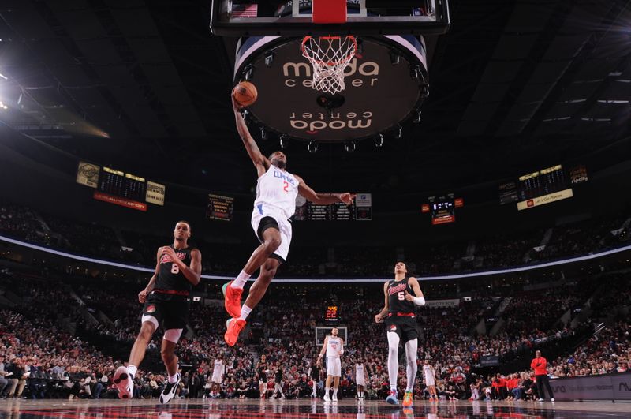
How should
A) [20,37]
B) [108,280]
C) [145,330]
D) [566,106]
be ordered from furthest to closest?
[108,280]
[566,106]
[20,37]
[145,330]

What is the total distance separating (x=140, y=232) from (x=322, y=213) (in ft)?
44.0

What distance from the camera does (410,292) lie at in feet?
26.0

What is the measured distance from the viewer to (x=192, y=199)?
3334 centimetres

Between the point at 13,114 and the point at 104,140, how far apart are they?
459cm

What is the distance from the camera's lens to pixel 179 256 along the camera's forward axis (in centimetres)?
633

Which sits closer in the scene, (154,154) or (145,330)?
(145,330)

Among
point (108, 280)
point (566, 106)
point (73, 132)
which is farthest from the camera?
point (108, 280)

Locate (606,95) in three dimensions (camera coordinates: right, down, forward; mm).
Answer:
(13578, -5292, 21094)

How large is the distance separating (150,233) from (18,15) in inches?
753

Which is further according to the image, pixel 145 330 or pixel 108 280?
pixel 108 280

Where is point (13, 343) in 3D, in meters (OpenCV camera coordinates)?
(-11.21, 4.97, 16.78)

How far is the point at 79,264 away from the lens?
1155 inches

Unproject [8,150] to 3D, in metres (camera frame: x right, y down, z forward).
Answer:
(-17.22, -3.32, 25.38)

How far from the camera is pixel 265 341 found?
1104 inches

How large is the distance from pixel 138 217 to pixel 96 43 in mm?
17798

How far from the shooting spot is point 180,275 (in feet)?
19.9

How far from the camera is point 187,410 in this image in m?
5.58

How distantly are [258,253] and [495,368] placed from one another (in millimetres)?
21714

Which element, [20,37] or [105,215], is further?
[105,215]

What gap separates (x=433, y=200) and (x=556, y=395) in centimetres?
1769

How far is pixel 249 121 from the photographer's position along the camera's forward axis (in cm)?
1302

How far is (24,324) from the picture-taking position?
2000 centimetres
